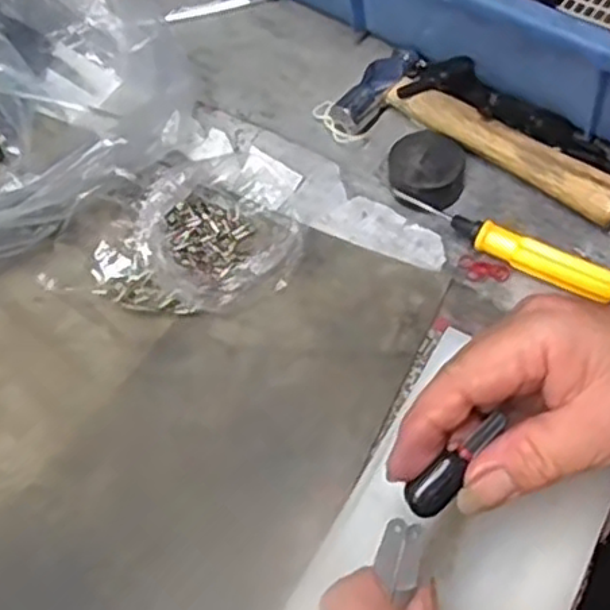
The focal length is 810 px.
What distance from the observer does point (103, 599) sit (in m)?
0.339

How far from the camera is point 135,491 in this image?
35.4 centimetres

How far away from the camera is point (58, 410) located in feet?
1.242

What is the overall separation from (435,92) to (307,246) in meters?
0.112

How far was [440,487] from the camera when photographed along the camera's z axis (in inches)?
10.89

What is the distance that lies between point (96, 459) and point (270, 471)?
0.243ft

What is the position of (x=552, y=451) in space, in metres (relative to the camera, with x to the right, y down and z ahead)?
(0.081, 0.048, 0.263)

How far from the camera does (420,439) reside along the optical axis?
0.276 meters

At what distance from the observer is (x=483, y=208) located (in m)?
0.407

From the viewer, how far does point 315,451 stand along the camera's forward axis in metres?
0.353

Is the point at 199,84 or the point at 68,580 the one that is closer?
the point at 68,580

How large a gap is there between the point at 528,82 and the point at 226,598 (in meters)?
0.281

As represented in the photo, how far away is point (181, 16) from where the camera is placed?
0.492 metres

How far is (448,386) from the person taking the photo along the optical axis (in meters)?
0.270

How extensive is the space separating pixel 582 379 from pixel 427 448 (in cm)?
5.7

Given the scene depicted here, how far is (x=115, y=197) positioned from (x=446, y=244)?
6.24 inches

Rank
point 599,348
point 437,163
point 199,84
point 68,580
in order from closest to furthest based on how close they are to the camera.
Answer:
point 599,348 → point 68,580 → point 437,163 → point 199,84

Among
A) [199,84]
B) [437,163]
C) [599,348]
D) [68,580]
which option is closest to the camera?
[599,348]

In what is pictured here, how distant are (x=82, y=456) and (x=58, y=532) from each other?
30 mm

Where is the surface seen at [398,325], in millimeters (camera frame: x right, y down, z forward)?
(44, 9, 377)

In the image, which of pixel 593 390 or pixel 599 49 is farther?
pixel 599 49

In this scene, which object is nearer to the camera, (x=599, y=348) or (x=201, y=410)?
(x=599, y=348)

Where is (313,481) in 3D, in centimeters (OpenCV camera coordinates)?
(0.5, 7.1, 34.6)
